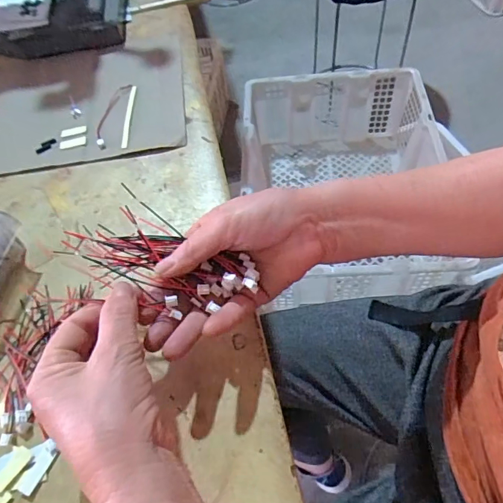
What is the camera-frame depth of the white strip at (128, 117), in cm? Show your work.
Edges: (133, 85), (123, 148)
Physical size across the line of sight ≈ 7.0 cm
Apparent size = √((133 - 123)² + (148 - 85)²) = 64 px
Focal length ≈ 430 px
Distance = focal length · physical size / apparent size = 430 · 7.0 / 64 = 47.0 cm
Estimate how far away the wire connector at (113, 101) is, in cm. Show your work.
Edges: (130, 84), (120, 148)
Physical size across the line of sight ≈ 7.0 cm
Apparent size = √((130 - 120)² + (148 - 84)²) = 65 px
Distance = focal length · physical size / apparent size = 430 · 7.0 / 65 = 46.3 cm
